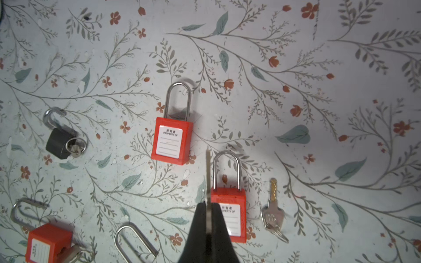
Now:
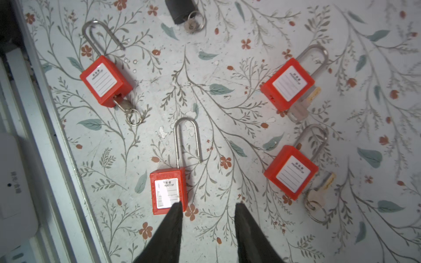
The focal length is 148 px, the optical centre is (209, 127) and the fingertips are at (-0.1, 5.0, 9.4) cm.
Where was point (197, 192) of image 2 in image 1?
out of view
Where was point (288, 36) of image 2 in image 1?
[151, 92]
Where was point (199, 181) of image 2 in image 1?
out of view
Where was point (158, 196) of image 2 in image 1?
out of view
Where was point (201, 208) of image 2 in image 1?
out of view
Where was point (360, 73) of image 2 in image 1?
[229, 69]
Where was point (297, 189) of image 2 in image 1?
[240, 230]
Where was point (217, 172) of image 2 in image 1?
[175, 253]
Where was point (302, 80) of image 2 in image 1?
[177, 130]
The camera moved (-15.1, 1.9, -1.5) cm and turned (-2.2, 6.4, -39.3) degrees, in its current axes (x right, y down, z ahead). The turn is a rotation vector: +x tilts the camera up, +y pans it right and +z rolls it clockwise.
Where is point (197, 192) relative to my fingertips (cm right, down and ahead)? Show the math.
Match in image 1: out of view, so can't triangulate
Estimated depth ≈ 19.0 cm
Right of the camera ≈ -1.5 cm
Down from the camera ≈ 7.9 cm
Offset = (right, down, depth) − fingertips = (-1.5, 7.9, 19.0) − (-0.1, 5.0, 9.4) = (-1.4, 2.9, 9.6) cm
Would the fingertips close on that exact spot? no
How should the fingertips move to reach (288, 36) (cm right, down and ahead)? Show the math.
Match in image 1: (151, 92)
Lens distortion: small
With the camera's turn undone = (151, 92) rotated by (2.2, -6.4, 39.3) degrees = (171, 49)
Disparity in x = 171 − 288 = -117 px
Pixels from centre = 171 − 209 = -38 px
Depth = (focal length × move right − pixels from centre × move ahead) / disparity = (148 × (-15.1) − (-38) × (-1.5)) / (-117) = (-2234.8 − 57) / (-117) = -2291.8 / (-117) = 19.6 cm
Right of the camera ≈ 10.5 cm
Down from the camera ≈ -11.3 cm
Offset = (right, down, depth) − fingertips = (10.5, -11.3, 19.6) − (-0.1, 5.0, 9.4) = (10.6, -16.3, 10.2) cm
Would the fingertips close on that exact spot? no
